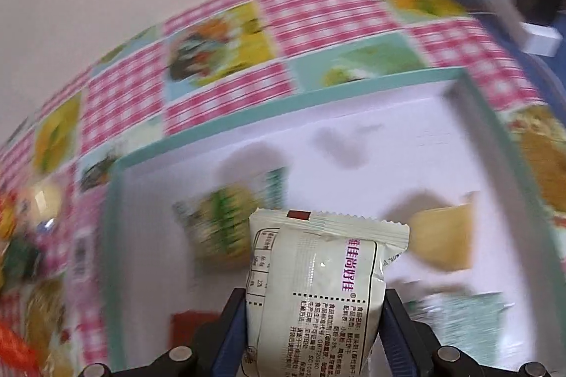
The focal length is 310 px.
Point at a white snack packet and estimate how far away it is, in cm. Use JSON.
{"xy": [316, 302], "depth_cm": 10.6}
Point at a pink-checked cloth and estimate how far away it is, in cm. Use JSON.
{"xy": [320, 10], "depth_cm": 27.4}
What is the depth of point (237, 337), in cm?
9.2
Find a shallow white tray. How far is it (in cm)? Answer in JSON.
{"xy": [226, 129], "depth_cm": 21.4}
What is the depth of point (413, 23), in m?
0.252
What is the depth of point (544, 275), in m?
0.149
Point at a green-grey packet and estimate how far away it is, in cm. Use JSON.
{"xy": [459, 312], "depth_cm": 13.9}
